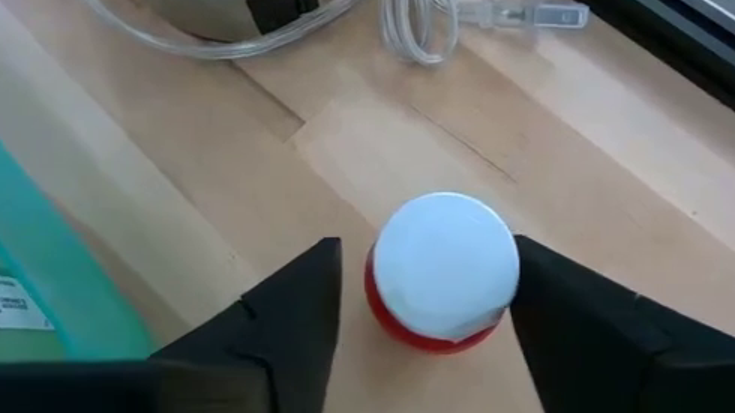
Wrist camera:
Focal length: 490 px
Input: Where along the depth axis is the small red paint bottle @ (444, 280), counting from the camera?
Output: About 8.7 cm
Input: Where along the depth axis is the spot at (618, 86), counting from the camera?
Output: About 20.2 cm
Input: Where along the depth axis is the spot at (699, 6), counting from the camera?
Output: About 19.1 cm
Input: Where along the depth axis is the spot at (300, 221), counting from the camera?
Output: About 19.6 cm
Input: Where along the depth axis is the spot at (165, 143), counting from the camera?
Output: About 20.9 cm
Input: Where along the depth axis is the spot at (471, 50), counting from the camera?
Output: About 21.1 cm
